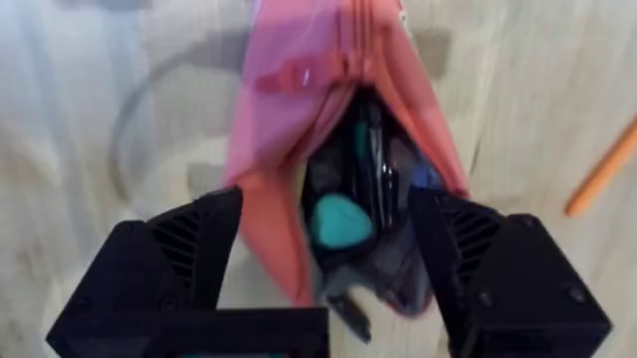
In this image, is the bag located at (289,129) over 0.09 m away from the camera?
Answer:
Yes.
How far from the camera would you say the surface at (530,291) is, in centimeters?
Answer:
10.9
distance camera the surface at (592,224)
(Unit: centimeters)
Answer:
30.4
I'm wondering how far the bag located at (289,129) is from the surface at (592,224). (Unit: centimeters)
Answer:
27.3
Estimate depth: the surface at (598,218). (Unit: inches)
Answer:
11.9
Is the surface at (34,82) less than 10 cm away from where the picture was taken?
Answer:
No.
